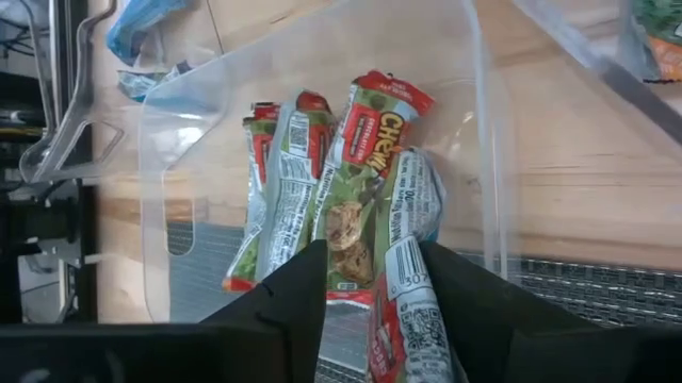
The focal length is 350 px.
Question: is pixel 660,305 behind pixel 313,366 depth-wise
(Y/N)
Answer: Y.

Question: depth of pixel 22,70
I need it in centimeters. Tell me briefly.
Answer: Maybe 305.7 centimeters.

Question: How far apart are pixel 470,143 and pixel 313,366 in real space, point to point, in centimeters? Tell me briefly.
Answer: Close to 13.0 centimeters.

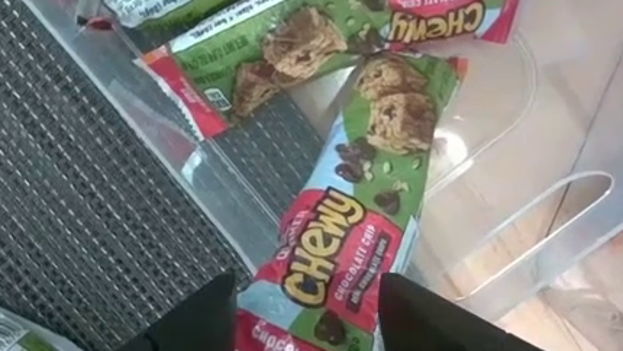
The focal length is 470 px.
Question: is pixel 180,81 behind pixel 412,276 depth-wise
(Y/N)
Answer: N.

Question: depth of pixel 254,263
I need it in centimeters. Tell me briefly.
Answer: Maybe 19.8 centimeters.

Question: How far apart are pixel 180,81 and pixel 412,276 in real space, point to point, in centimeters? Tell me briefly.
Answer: Close to 12.5 centimeters.

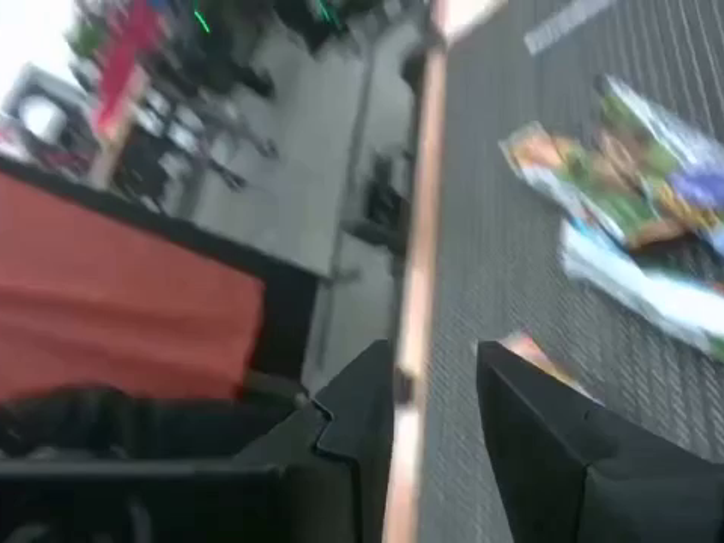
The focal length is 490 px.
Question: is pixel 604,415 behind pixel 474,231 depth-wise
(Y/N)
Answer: N.

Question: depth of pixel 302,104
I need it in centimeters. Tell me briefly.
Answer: Maybe 358.3 centimeters.

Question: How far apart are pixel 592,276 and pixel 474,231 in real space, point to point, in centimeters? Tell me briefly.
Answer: Close to 11.7 centimeters.

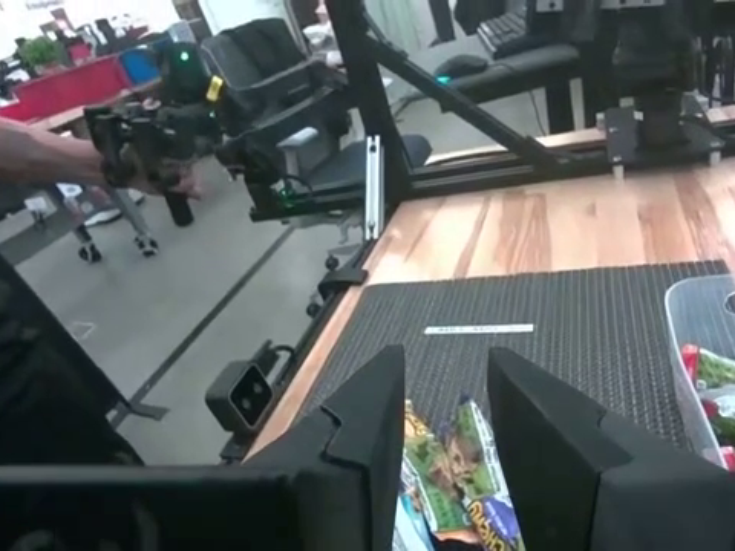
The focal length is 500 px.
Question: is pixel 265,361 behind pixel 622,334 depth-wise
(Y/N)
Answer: Y.

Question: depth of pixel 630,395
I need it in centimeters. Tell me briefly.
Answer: Maybe 34.5 centimeters.

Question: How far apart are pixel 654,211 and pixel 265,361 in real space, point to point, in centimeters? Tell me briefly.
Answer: Close to 44.5 centimeters.

